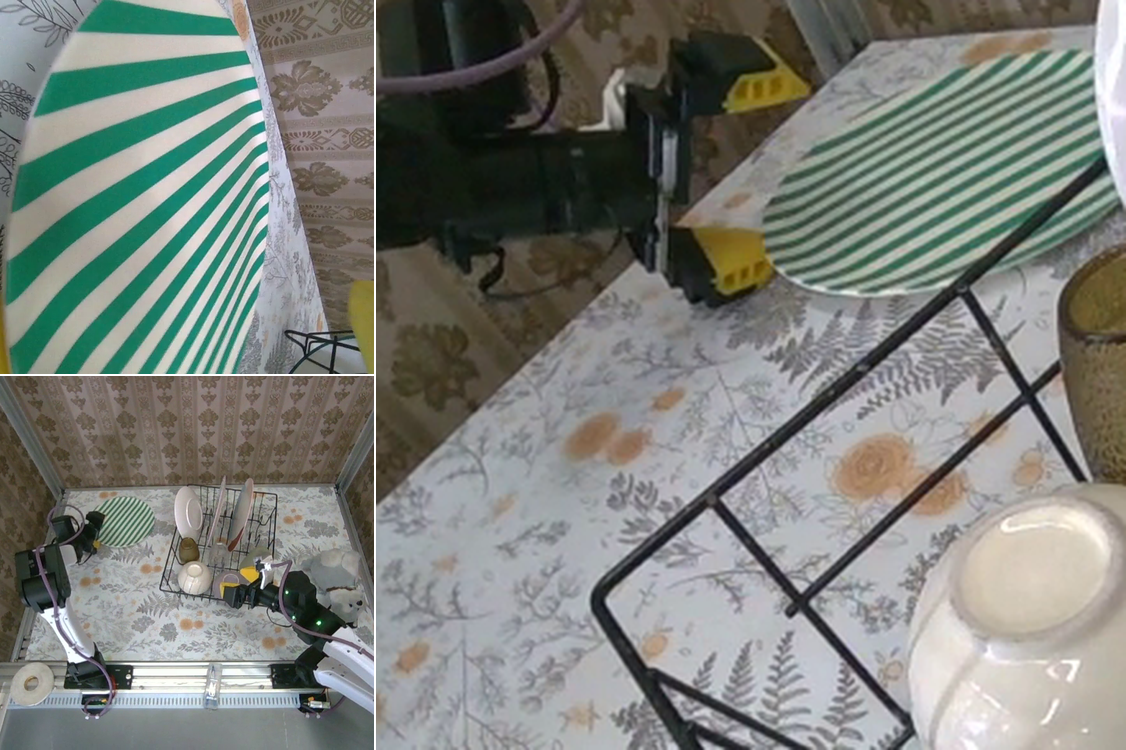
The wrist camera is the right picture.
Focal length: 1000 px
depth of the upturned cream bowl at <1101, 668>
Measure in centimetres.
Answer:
Around 24.1 cm.
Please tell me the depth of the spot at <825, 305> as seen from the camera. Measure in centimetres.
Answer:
59.3 cm.
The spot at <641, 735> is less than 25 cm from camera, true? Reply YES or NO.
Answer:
NO
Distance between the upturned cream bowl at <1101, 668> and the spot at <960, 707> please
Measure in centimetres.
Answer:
approx 4.1 cm
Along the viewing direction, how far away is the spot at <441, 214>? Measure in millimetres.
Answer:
Roughly 503 mm from the viewpoint.
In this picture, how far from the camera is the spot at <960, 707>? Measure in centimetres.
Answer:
Looks like 26.2 cm.
